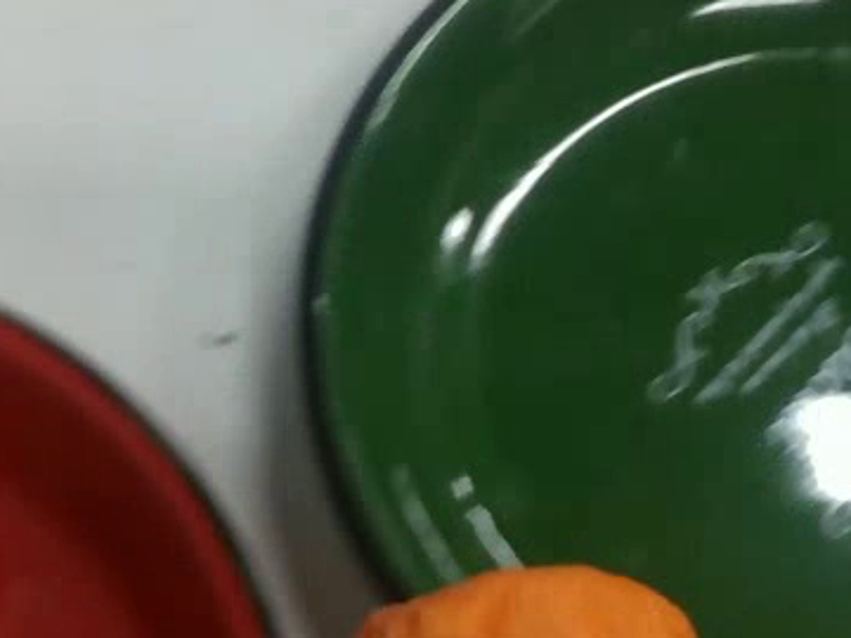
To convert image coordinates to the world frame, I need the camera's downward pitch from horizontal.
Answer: About 64°
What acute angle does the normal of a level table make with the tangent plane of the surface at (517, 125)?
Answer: About 56°
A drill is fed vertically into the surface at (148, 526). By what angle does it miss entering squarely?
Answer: About 55°
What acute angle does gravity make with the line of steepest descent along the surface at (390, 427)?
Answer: About 38°
